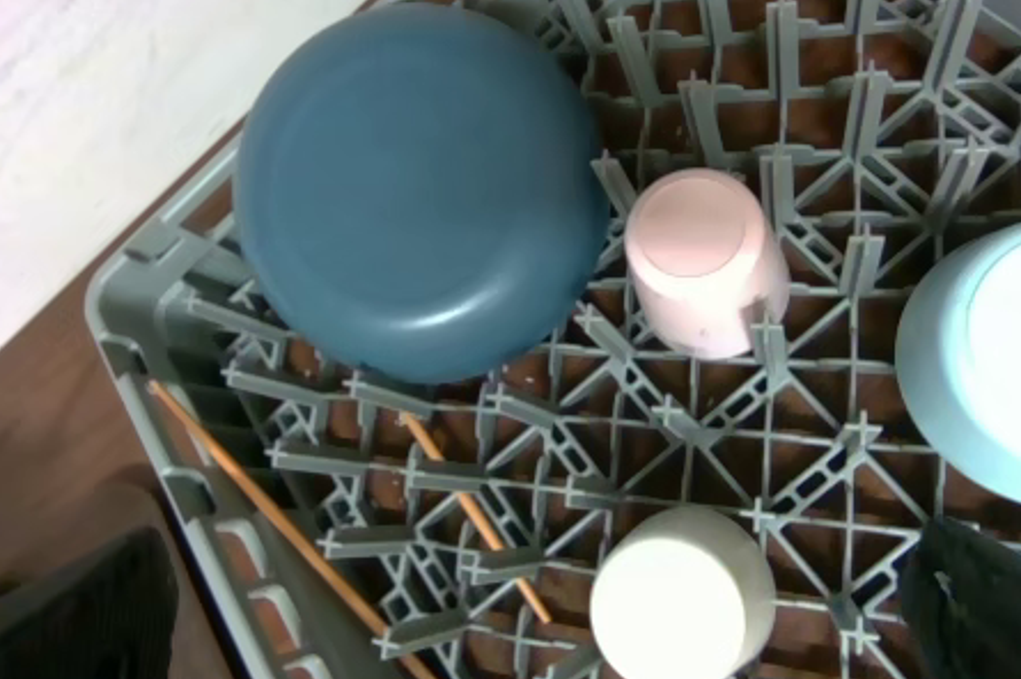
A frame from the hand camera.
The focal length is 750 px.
Horizontally in the image, the blue bowl near [421, 200] is, relative to the white cup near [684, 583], to the left.
The way the blue bowl near [421, 200] must go, vertically in the frame, to land at the white cup is down.
